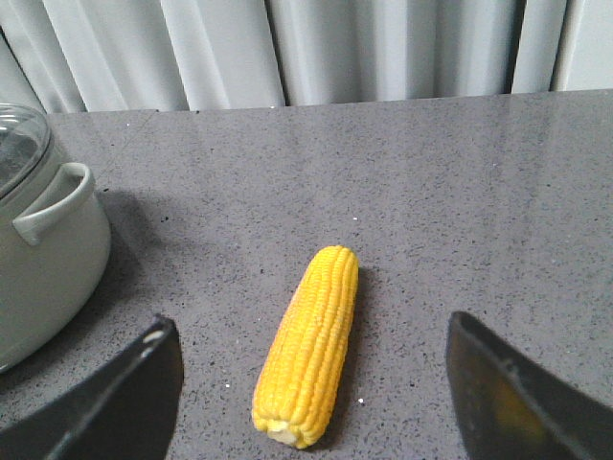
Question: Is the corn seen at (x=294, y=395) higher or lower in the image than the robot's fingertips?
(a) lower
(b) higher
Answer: a

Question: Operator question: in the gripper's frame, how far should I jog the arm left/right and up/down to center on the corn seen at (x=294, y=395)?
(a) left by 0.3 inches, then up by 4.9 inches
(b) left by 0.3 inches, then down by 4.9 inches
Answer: b

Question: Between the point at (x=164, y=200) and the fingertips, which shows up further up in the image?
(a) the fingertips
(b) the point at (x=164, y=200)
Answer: b

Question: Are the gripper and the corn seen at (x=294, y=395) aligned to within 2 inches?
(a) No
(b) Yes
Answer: a

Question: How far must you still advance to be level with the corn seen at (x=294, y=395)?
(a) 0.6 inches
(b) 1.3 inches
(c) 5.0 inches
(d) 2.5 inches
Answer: c

